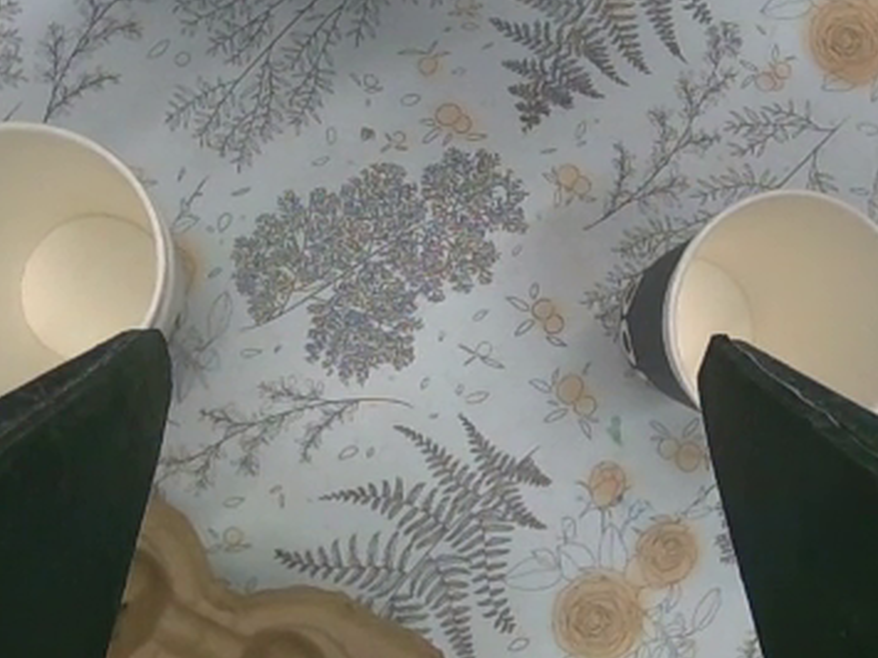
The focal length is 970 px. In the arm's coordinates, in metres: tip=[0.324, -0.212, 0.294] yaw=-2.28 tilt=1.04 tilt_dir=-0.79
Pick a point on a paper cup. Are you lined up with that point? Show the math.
Paper cup: at (13, 246)
Where the gripper would land if lowered straight down: (360, 382)
Gap right in the image ≈ -0.134 m
Gap up in the image ≈ 0.050 m
Image right, in the arm's axes = (cos(yaw), sin(yaw)) = (cos(-2.28), sin(-2.28)) = (-0.651, -0.759)
Image up, in the arm's axes = (-sin(yaw), cos(yaw)) = (0.759, -0.651)
Move = gap right * image right + gap up * image up = -0.134 * (-0.651, -0.759) + 0.050 * (0.759, -0.651) = (0.125, 0.069) m
New position = tip + move = (0.324, -0.212) + (0.125, 0.069) = (0.449, -0.143) m
Distance to move = sqrt(0.125^2 + 0.069^2) = 0.143 m
Lined up (within 0.02 m)? 0.143 >= 0.02, so no
